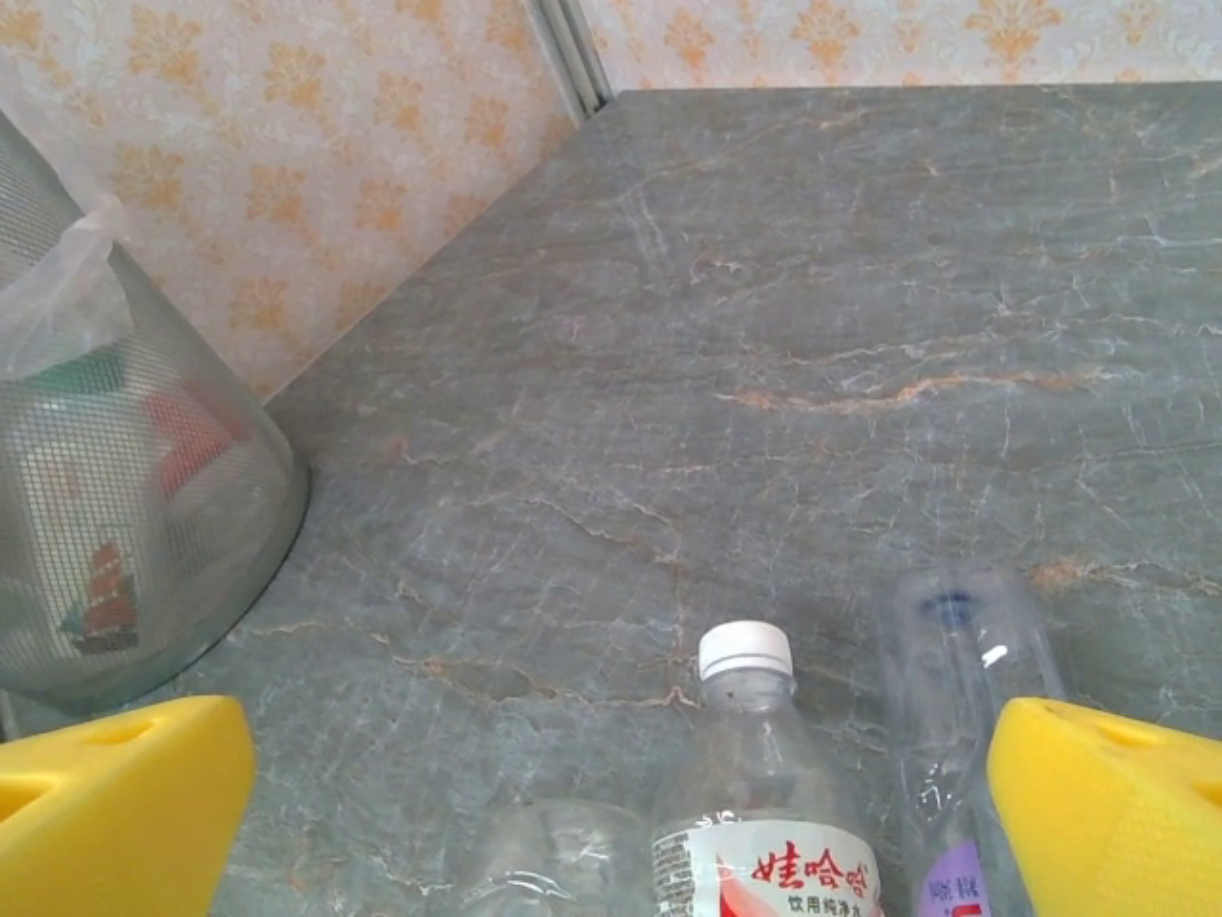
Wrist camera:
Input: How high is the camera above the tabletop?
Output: 27.5 cm.
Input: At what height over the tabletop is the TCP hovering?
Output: 18.9 cm.
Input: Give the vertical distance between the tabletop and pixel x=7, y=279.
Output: 20.1 cm.
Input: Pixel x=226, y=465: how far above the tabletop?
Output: 5.8 cm.
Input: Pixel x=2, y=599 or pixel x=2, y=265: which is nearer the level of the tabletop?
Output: Pixel x=2, y=599.
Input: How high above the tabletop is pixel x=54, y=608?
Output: 7.8 cm.
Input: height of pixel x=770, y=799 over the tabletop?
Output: 6.3 cm.
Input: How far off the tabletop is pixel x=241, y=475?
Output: 4.7 cm.
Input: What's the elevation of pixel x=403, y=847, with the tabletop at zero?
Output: 0.0 cm.
